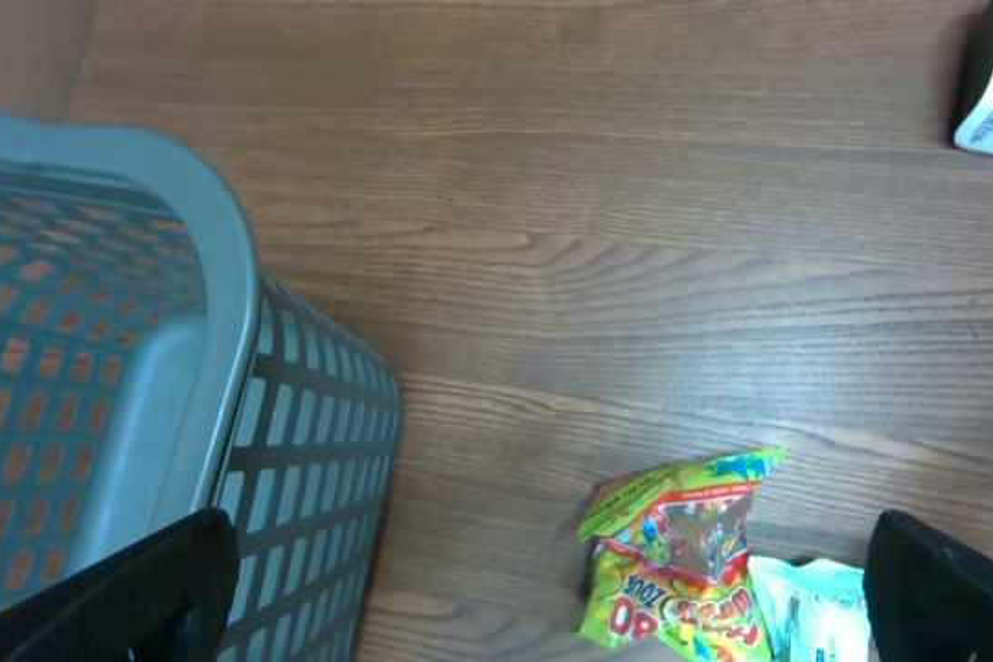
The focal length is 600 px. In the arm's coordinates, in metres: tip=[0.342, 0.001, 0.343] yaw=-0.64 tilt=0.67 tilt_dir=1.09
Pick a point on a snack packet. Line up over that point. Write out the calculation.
Snack packet: pixel (664, 517)
Where the gripper would land: (599, 477)
Error right in the image ≈ 0.044 m
Error up in the image ≈ -0.024 m
Image right, in the arm's axes = (cos(yaw), sin(yaw)) = (cos(-0.64), sin(-0.64)) = (0.802, -0.597)
Image up, in the arm's axes = (-sin(yaw), cos(yaw)) = (0.597, 0.802)
Move = error right · image right + error up · image up = 0.044 · (0.802, -0.597) + (-0.024) · (0.597, 0.802) = (0.021, -0.046) m
New position = tip + move = (0.342, 0.001) + (0.021, -0.046) = (0.363, -0.045) m
Length of the move = √(0.021² + (-0.046)²) = 0.051 m
Lined up to begin with (within 0.02 m)? 0.051 ≥ 0.02, so no
